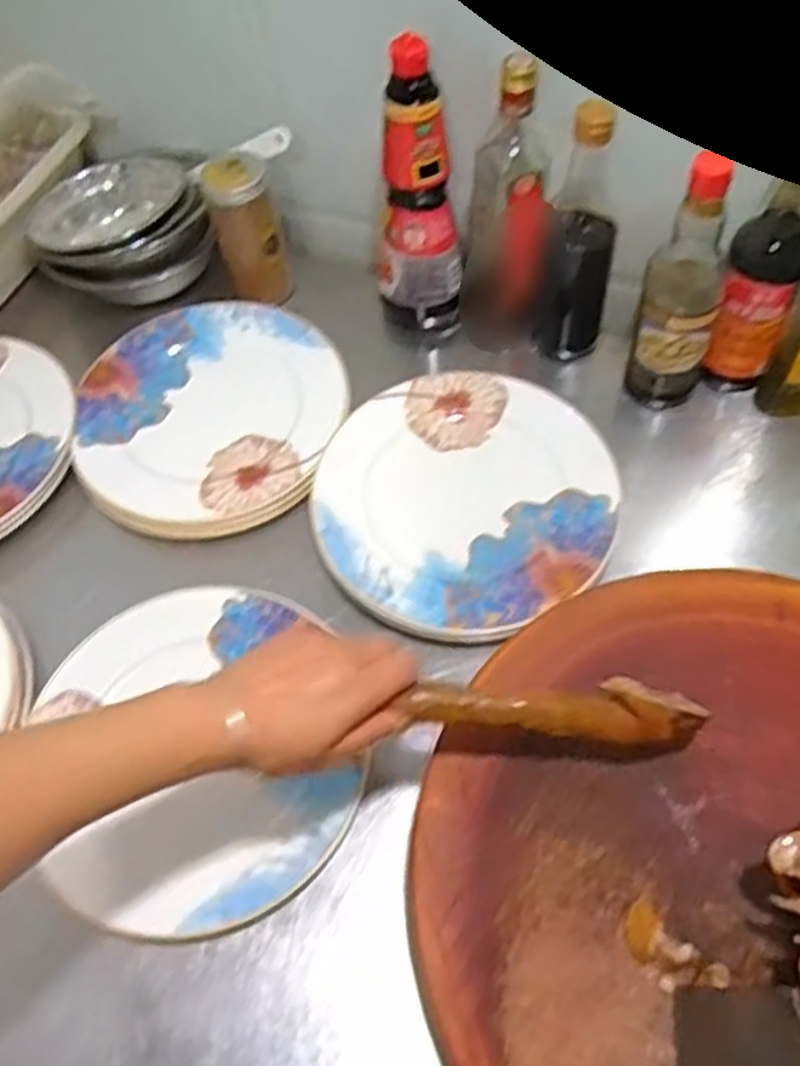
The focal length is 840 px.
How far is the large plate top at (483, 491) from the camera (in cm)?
71.7
